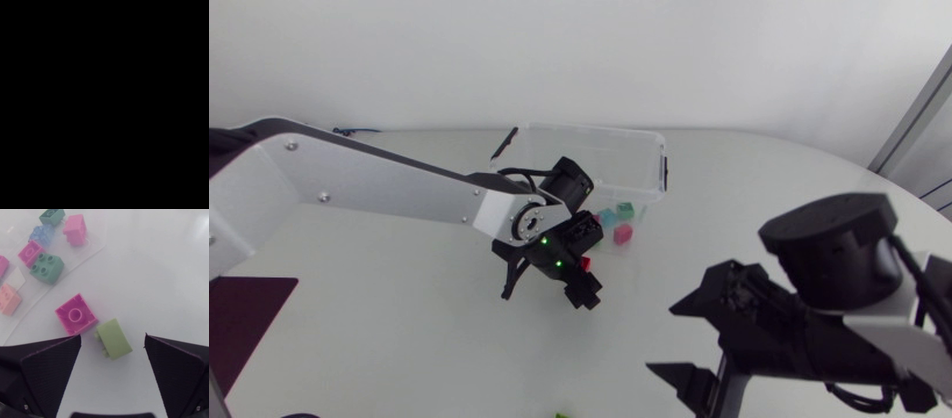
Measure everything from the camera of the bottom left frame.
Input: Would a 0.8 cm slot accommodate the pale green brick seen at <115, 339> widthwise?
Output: nope
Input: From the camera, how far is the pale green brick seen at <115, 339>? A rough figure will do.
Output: approximately 0.10 m
